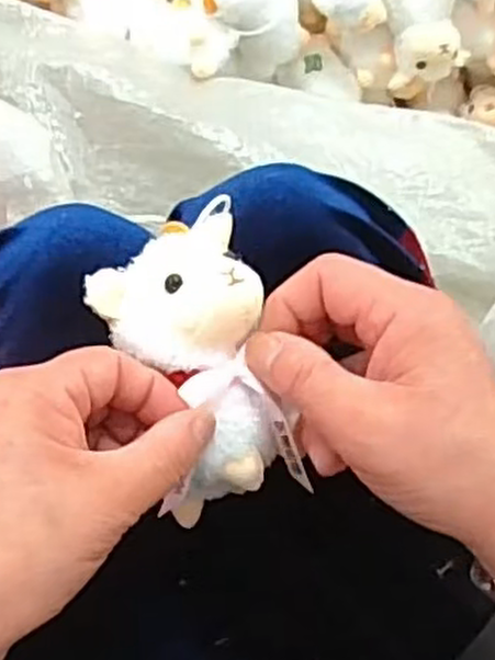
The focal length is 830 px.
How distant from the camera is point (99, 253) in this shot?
0.39 meters

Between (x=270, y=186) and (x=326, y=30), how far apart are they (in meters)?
0.46

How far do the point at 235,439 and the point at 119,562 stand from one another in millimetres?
114

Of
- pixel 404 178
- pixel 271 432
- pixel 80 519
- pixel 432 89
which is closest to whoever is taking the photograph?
pixel 80 519

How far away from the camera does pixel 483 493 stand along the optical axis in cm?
27.8

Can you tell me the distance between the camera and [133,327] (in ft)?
1.06

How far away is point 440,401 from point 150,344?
111mm

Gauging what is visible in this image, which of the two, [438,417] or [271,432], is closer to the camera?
[438,417]

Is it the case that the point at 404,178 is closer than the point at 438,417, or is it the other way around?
the point at 438,417

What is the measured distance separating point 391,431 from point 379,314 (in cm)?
4.5

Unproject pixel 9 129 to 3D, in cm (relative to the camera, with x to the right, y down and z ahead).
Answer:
(-16.7, -13.9, 58.7)

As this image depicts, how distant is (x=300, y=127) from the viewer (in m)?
0.69

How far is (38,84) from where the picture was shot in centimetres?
64.3

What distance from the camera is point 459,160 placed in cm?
70.4

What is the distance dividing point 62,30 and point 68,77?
0.09 meters

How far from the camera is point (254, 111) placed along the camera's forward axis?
0.69 metres

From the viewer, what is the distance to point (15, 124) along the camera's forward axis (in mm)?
595

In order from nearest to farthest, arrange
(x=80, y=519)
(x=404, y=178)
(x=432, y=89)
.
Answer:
(x=80, y=519) < (x=404, y=178) < (x=432, y=89)

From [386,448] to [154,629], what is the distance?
18.6 cm

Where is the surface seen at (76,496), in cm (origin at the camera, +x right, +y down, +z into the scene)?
(-5.6, 5.5, 26.5)

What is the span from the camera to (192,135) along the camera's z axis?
25.70 inches

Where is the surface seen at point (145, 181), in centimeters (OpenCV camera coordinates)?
(-8.2, -11.8, 67.4)

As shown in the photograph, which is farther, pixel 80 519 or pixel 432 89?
pixel 432 89
